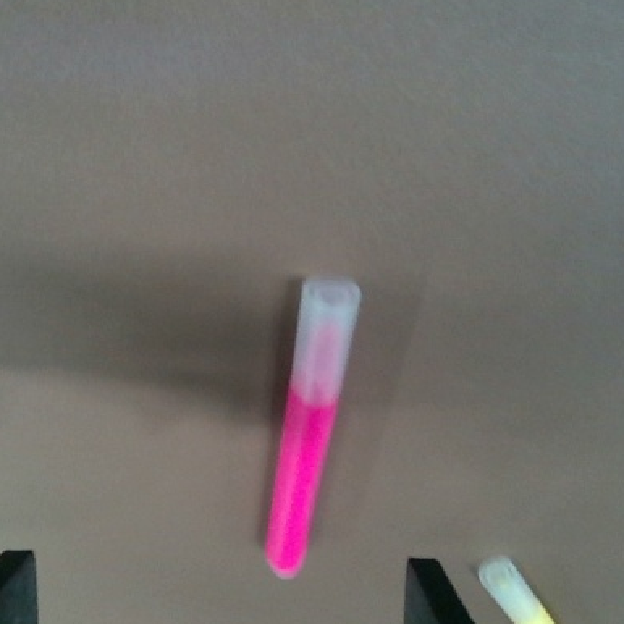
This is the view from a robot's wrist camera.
Need to align with the magenta-pink pale-capped marker: what's my horizontal and vertical correction? Answer: Right by 2.5 cm and up by 3.0 cm.
how far in front of the tool tip is the magenta-pink pale-capped marker, along the approach Answer: 4.0 cm.
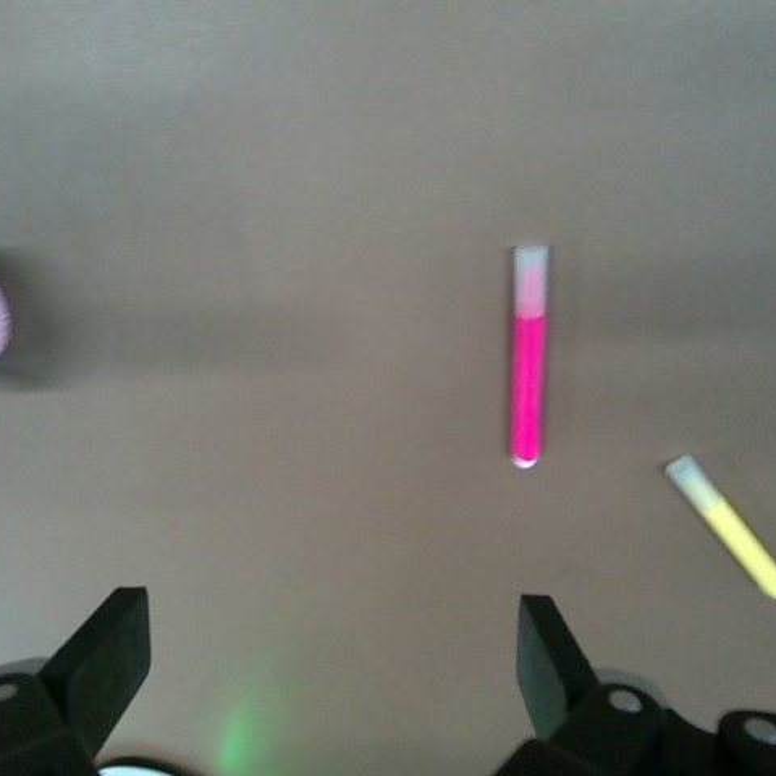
how far in front of the tool tip is the yellow marker, along the approach Answer: 22.1 cm.
